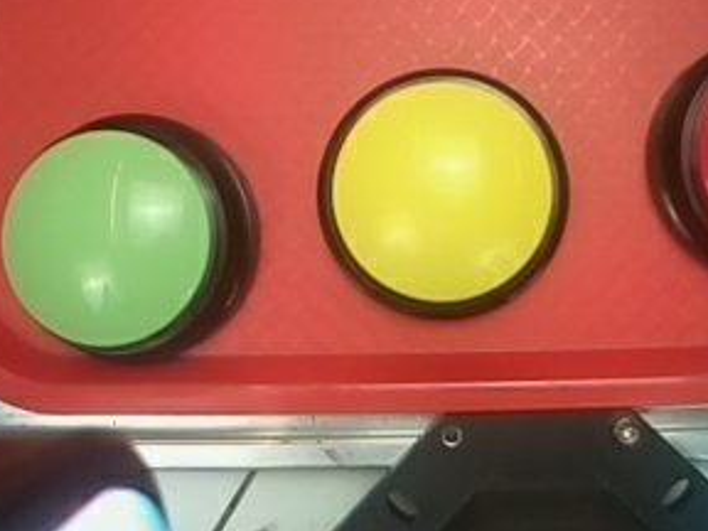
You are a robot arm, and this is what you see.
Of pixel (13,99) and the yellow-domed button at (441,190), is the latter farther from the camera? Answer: no
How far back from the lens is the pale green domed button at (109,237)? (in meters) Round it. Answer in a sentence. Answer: Seen from the camera, the pale green domed button at (109,237) lies at a depth of 0.27 meters.
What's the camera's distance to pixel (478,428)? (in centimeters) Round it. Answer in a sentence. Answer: The distance between the lens and pixel (478,428) is 28 centimeters.
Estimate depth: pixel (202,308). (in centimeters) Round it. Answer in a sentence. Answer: From the viewpoint of this photo, pixel (202,308) is 28 centimeters away.
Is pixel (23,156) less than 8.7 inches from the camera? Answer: no
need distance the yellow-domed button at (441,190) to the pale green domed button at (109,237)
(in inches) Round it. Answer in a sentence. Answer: The estimated distance from the pale green domed button at (109,237) to the yellow-domed button at (441,190) is 4 inches.
